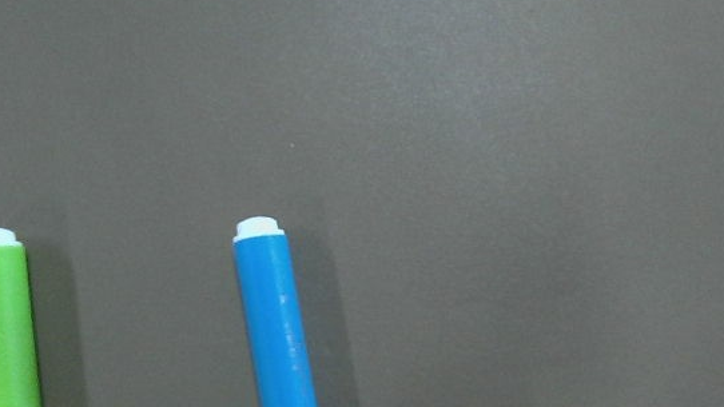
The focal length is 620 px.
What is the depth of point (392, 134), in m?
0.190
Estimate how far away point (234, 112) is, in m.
0.194
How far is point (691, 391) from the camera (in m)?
0.178
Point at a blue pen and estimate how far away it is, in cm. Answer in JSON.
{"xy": [263, 263], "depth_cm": 16.9}
